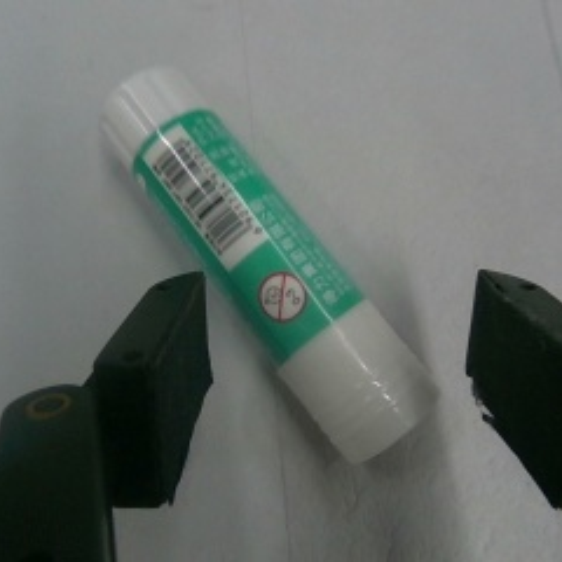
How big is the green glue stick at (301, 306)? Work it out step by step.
Real size ≈ 9.5 cm
Edge pixels: (124, 82), (401, 433)
Apparent size = √((401 - 124)² + (433 - 82)²) = 447 px
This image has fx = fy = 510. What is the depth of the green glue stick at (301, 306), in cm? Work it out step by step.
Distance from the camera = focal length · real size / apparent size = 510 · 9.5 / 447 = 10.8 cm
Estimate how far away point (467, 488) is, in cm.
12.2
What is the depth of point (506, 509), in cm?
12.1
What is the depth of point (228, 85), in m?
0.142
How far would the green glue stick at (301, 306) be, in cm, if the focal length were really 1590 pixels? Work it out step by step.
Distance from the camera = focal length · real size / apparent size = 1590 · 9.5 / 447 = 33.8 cm
